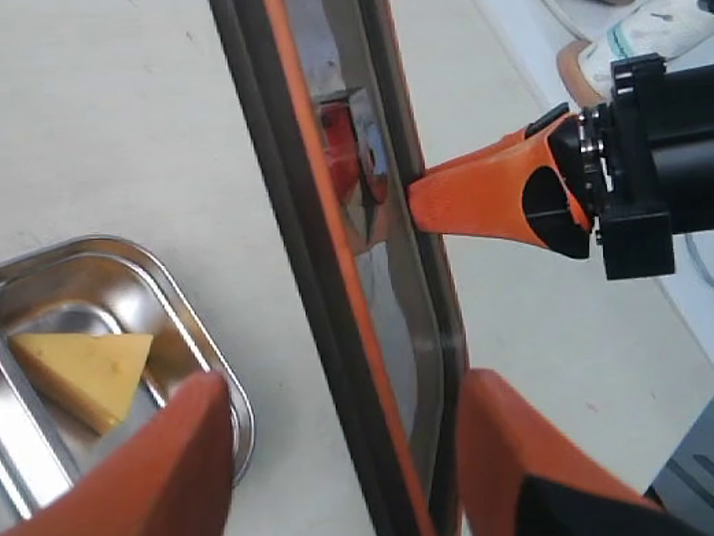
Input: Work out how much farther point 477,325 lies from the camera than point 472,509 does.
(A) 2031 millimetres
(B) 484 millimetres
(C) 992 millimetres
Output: B
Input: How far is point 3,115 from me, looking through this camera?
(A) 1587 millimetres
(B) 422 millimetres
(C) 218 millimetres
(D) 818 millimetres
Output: B
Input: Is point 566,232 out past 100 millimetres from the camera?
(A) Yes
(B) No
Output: A
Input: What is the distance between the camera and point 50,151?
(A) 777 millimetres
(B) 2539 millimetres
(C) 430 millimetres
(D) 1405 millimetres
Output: C
